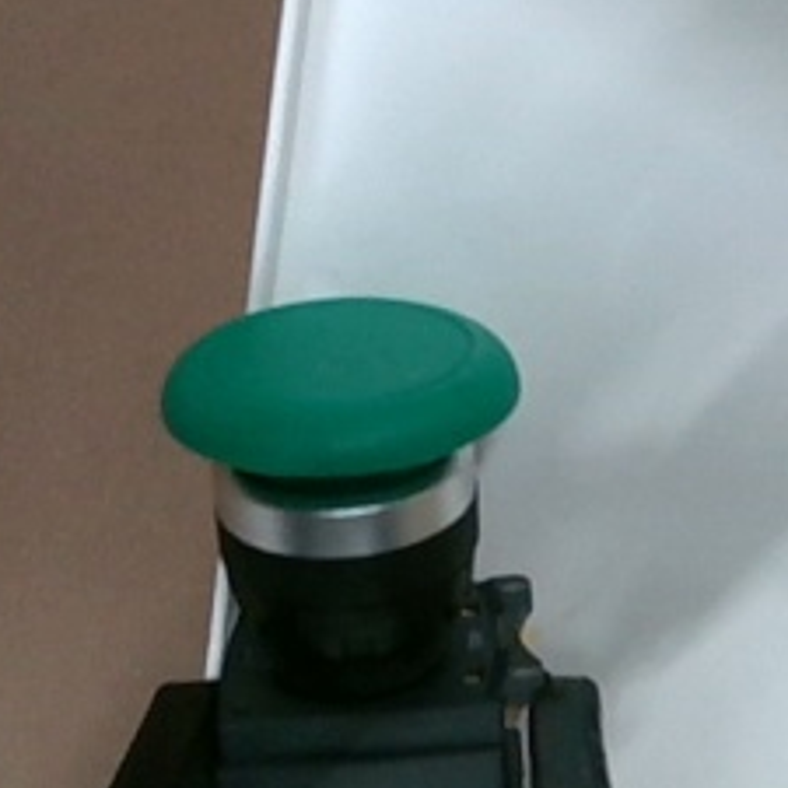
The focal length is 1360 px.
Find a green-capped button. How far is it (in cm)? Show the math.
Location: (330, 390)
Opposite edges: (166, 388), (516, 388)
Apparent span = 516 − 166 = 350 px
Physical span ≈ 3.8 cm
Distance from the camera = focal length × physical span ÷ apparent span = 1360 × 3.8 ÷ 350 = 14.8 cm
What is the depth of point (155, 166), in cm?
25.2
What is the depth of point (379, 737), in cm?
14.4
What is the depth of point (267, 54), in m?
0.248
